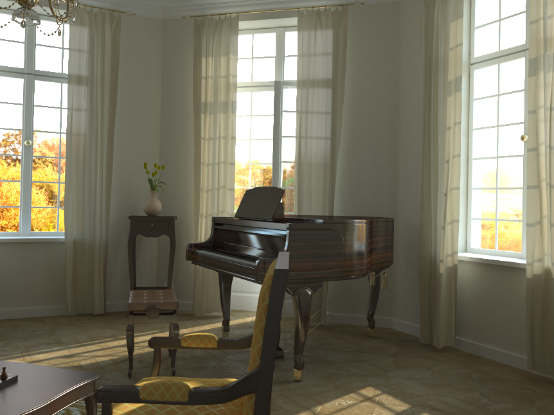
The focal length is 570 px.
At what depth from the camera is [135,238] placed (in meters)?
6.62

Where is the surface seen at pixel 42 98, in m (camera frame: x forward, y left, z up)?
(6.55, 2.69, 1.25)

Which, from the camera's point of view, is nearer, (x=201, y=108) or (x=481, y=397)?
(x=481, y=397)

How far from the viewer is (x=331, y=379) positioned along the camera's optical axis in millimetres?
4251

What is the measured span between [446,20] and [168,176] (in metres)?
3.57

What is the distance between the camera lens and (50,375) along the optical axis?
2606mm

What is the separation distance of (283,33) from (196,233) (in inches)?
101

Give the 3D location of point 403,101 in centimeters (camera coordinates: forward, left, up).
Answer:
(596, -133, 112)

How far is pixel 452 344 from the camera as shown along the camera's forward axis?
199 inches

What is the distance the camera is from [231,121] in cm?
649

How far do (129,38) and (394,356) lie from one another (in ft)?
15.2

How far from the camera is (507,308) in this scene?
188 inches

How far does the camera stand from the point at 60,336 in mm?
5410

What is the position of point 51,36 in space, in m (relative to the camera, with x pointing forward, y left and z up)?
(6.58, 2.61, 1.98)

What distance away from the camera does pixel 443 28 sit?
17.0ft

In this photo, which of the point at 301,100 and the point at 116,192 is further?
the point at 116,192

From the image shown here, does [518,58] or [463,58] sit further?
[463,58]

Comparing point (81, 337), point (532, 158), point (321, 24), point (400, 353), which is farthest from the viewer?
point (321, 24)

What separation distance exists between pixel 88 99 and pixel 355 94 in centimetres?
295

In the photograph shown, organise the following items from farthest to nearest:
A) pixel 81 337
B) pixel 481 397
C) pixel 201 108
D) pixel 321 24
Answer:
pixel 201 108 → pixel 321 24 → pixel 81 337 → pixel 481 397

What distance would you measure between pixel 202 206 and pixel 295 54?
6.90ft

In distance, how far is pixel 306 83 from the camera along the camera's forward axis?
6.15m

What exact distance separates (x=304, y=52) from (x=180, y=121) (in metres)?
1.72
